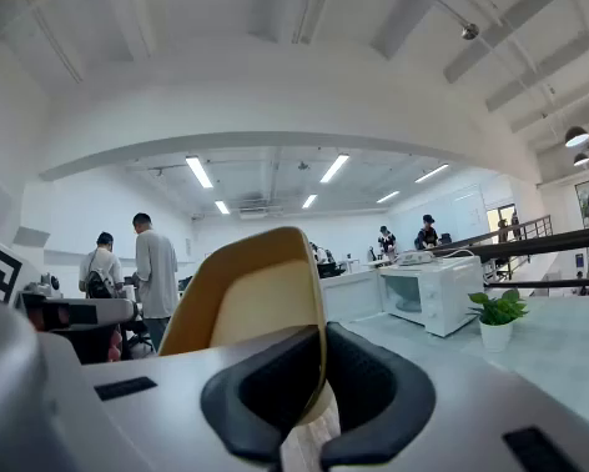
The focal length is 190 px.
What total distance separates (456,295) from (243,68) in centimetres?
237.5

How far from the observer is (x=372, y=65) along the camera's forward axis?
69.14 inches

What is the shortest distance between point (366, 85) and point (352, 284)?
7.088 ft

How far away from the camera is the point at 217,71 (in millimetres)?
1440

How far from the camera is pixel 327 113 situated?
155.2cm

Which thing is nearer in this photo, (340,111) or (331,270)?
(340,111)

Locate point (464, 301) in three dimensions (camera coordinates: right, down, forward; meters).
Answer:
(0.640, 0.263, 0.527)

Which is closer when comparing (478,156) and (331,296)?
(331,296)

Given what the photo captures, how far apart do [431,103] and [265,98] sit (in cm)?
231.6

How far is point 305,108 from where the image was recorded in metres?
1.518

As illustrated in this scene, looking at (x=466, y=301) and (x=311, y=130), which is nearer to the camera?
(x=466, y=301)

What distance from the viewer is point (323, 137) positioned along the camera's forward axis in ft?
5.209

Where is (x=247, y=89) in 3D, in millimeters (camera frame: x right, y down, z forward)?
(-469, -1316, 1459)

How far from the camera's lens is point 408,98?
1.799 meters

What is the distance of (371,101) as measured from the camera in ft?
5.469

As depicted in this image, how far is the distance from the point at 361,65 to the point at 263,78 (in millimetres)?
1253

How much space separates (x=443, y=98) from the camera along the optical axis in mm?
1988

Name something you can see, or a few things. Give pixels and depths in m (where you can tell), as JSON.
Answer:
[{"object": "white microwave", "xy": [434, 294], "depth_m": 0.539}, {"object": "container", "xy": [246, 296]}, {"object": "pale table", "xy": [560, 357]}, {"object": "small potted plant", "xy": [498, 316]}]
